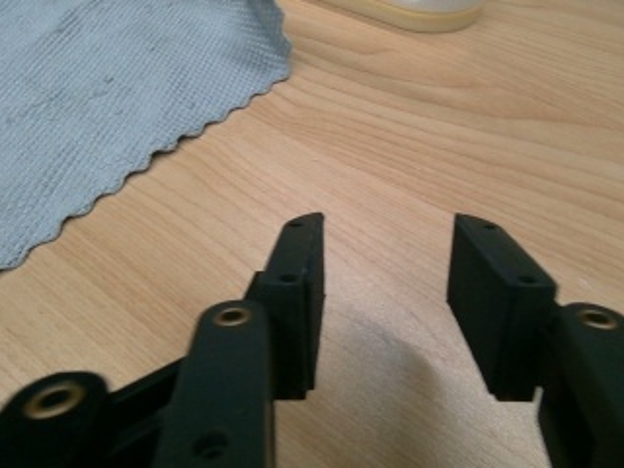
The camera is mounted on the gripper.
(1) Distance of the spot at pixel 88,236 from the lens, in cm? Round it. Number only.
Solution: 15
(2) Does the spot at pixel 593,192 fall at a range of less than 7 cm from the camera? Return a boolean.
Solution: False
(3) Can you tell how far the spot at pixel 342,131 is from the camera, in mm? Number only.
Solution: 178
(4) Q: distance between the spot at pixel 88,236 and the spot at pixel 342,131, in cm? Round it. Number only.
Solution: 10
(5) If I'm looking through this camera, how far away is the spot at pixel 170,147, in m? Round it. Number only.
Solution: 0.18
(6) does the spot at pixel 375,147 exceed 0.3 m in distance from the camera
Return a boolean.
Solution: False
